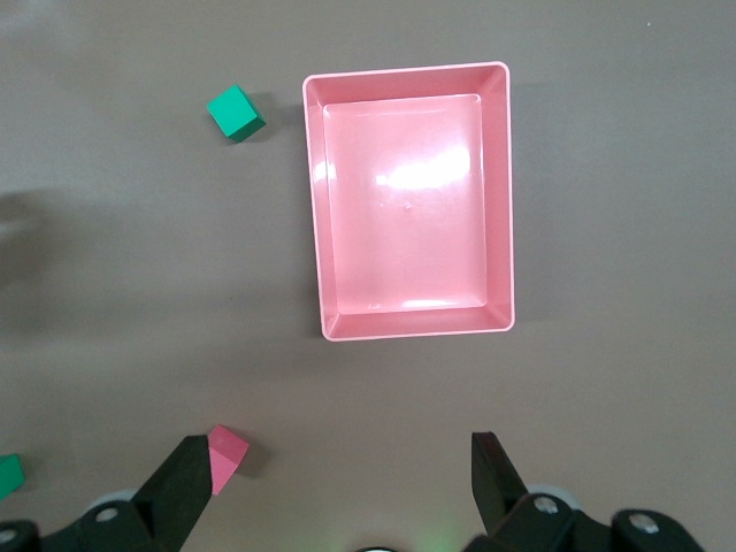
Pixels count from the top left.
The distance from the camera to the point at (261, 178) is 0.624 meters.
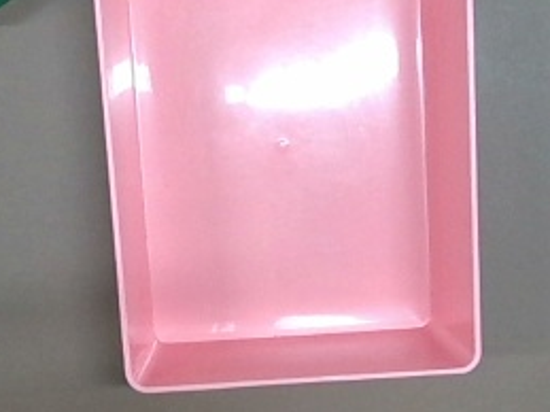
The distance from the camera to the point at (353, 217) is 0.642 meters.
